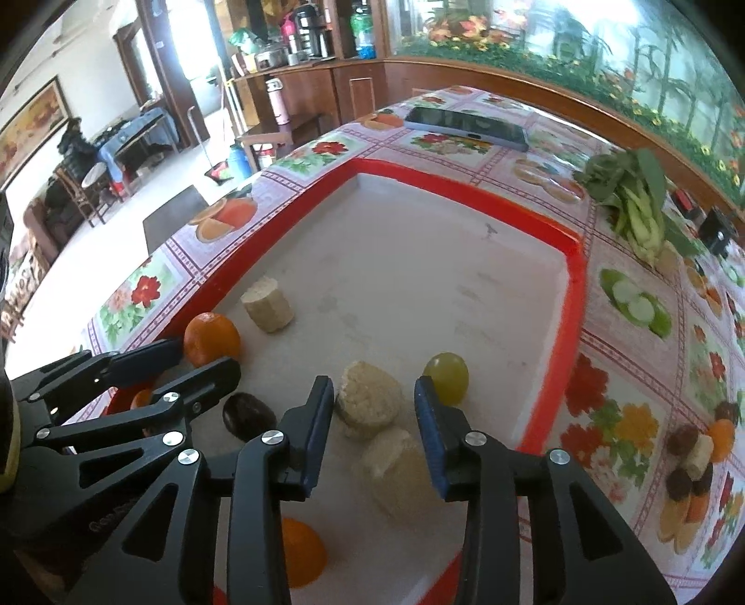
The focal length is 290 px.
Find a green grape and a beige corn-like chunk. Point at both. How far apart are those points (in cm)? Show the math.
Green grape: at (446, 377), depth ≈ 12.3 cm
Beige corn-like chunk: at (370, 405), depth ≈ 10.2 cm
Offset in the image plane ≈ 3.5 cm
Depth offset = 12.3 - 10.2 = 2.1 cm
Straight-line distance = √(offset in the image plane² + depth offset²) = √(3.5² + 2.1²) = 4.1 cm
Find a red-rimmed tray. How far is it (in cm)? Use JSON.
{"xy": [575, 298], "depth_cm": 13.5}
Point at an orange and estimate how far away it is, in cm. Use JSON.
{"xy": [212, 337], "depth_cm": 13.8}
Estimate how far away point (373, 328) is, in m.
0.164
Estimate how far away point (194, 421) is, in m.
0.138
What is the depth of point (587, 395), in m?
0.127
